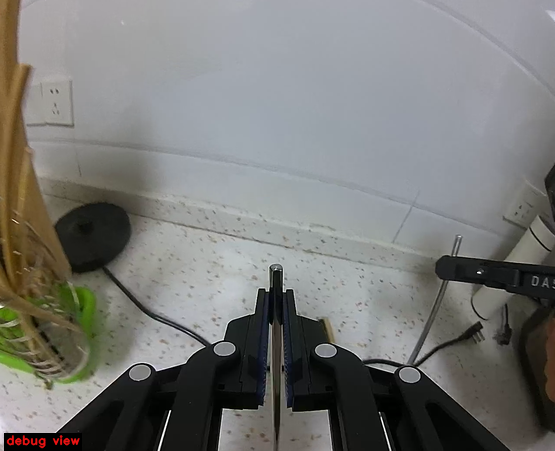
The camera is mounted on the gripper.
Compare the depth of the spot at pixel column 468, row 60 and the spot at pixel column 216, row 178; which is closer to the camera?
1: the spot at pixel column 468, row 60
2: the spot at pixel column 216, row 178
1
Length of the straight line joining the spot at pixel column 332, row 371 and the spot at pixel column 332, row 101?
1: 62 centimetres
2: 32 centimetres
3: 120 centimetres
2
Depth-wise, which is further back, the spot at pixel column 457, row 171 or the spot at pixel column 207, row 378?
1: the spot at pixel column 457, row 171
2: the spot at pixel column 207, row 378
1
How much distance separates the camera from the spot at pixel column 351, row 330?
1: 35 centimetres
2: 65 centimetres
1
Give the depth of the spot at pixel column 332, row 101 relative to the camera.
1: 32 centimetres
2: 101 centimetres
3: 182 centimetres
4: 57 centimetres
1
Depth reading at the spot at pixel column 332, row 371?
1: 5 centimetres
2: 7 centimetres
2
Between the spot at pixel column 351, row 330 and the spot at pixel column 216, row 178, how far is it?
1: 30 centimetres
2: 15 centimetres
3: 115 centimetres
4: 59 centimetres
1
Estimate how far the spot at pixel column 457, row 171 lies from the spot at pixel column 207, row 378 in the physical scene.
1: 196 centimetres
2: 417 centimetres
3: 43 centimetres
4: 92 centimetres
3
